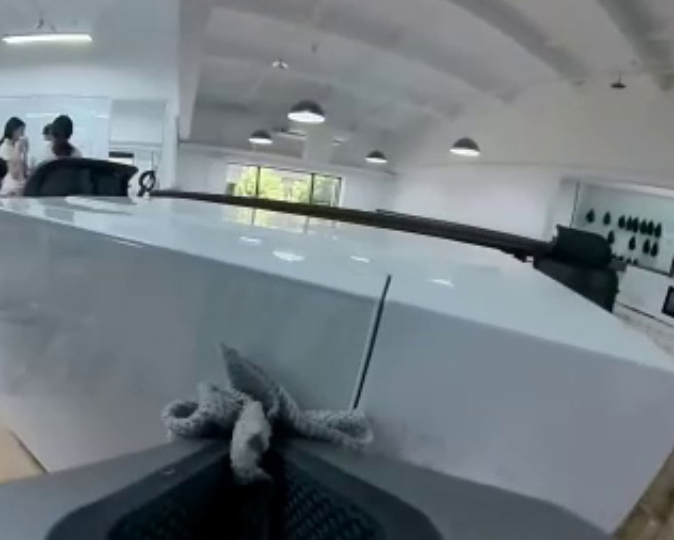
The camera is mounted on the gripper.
Prompt: How far does the spot at (338, 184) sit from the spot at (99, 13), in m?
Response: 5.18

Prompt: Verify: the spot at (397, 348) has smaller depth from the camera than the spot at (338, 184).
Response: yep

Prompt: So how far away from us is the spot at (99, 13) in this picture, in m?
Response: 3.05

Prompt: Range to the spot at (382, 56), in m?
Response: 4.77

Prompt: The spot at (318, 33) — depth, in m?
Response: 4.20

Prompt: Compute the depth of the spot at (406, 387) in camera coordinates. Use m.
Response: 0.11

Prompt: The spot at (289, 71): more than 3 m from the lens or not?
Response: yep

